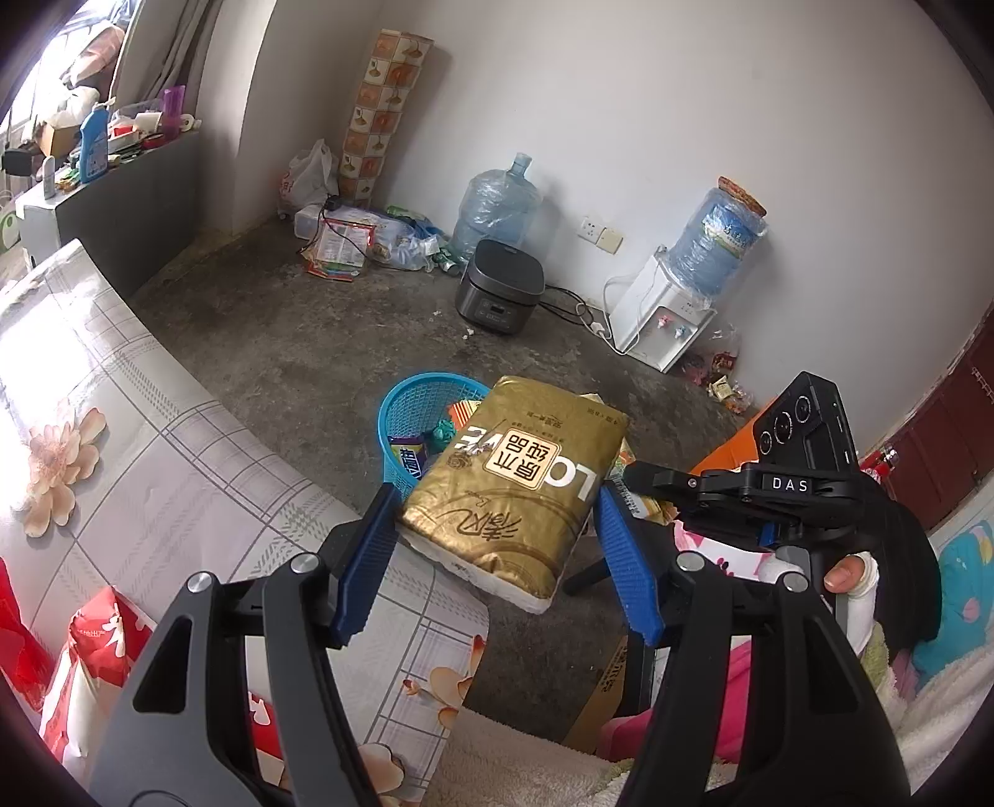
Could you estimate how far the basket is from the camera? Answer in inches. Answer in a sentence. Along the camera's viewing axis, the basket is 27.0 inches out.
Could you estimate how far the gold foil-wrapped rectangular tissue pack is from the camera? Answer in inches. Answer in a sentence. Along the camera's viewing axis, the gold foil-wrapped rectangular tissue pack is 4.3 inches out.
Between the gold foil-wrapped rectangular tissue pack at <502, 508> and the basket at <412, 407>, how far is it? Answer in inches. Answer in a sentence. The segment joining the basket at <412, 407> and the gold foil-wrapped rectangular tissue pack at <502, 508> has a length of 23.6 inches.
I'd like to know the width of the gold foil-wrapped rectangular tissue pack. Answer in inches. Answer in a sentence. The gold foil-wrapped rectangular tissue pack is roughly 2.0 inches across.
